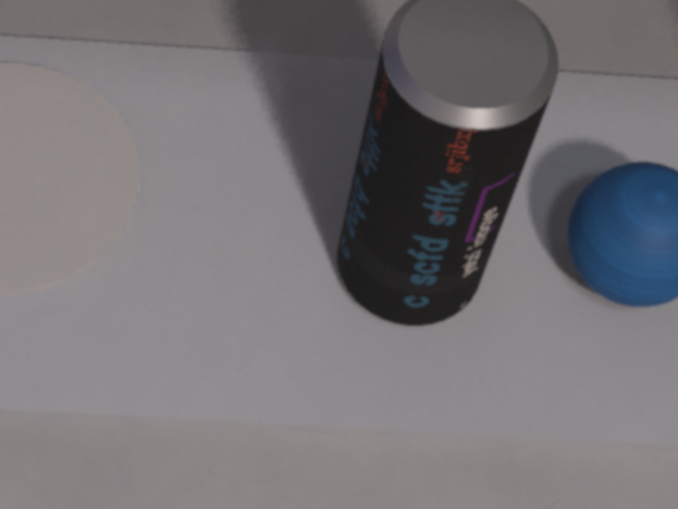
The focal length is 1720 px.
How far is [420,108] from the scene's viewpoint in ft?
1.657

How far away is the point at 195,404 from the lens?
59.3 centimetres

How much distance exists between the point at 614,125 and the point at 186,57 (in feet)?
0.549

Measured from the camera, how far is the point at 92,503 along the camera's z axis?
0.577m

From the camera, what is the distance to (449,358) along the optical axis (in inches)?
24.12

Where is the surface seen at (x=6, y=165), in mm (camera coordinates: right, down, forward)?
(-122, -32, 627)

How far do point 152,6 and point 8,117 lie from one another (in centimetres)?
8.2

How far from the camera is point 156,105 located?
65.2 centimetres

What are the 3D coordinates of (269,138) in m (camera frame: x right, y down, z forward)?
(-0.026, -0.044, 0.651)

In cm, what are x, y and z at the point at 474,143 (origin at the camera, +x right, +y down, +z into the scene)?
(4.0, -3.3, 51.1)

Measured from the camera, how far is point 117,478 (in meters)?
0.582

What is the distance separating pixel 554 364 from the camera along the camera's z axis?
2.022ft

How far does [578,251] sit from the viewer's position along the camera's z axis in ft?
1.992

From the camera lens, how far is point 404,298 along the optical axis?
0.595 metres
